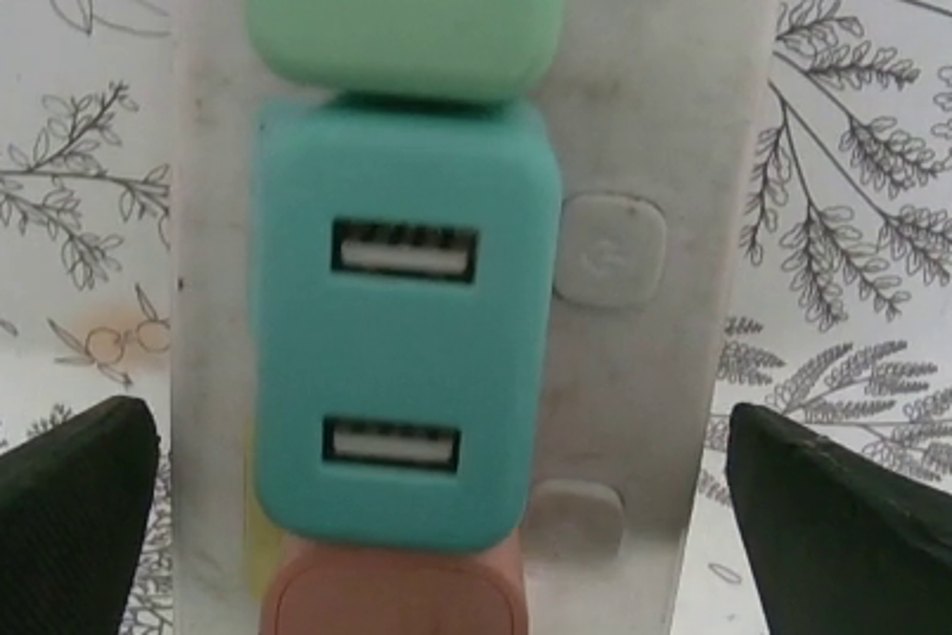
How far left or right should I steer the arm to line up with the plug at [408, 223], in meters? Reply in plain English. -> With respect to the gripper tips, the lateral displacement of the plug at [408, 223] is 0.003 meters left.
